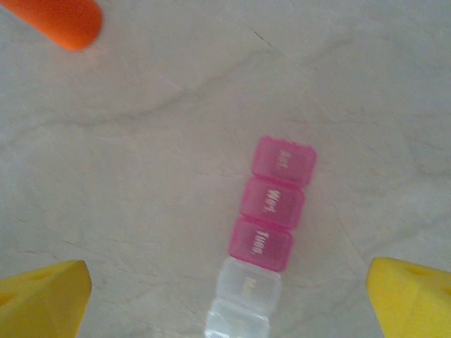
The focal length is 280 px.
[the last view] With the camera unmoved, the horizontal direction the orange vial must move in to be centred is right.
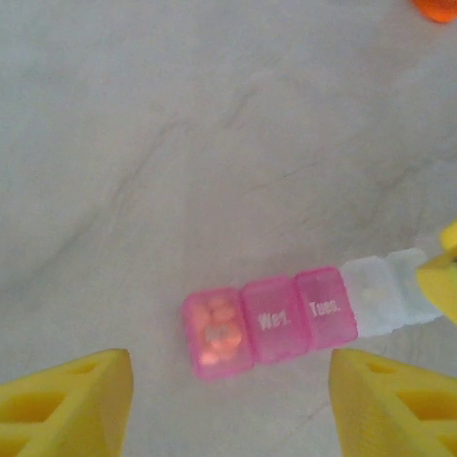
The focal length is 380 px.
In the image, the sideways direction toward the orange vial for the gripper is right.
